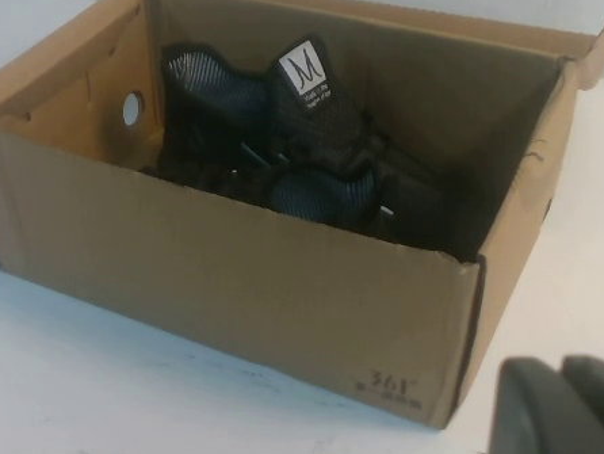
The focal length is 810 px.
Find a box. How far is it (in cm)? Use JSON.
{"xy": [386, 324], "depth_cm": 41.3}
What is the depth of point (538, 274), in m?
0.55
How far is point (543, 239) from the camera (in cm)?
57.7
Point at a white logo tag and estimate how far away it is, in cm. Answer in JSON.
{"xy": [301, 64], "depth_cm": 52.7}
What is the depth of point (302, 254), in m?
0.41
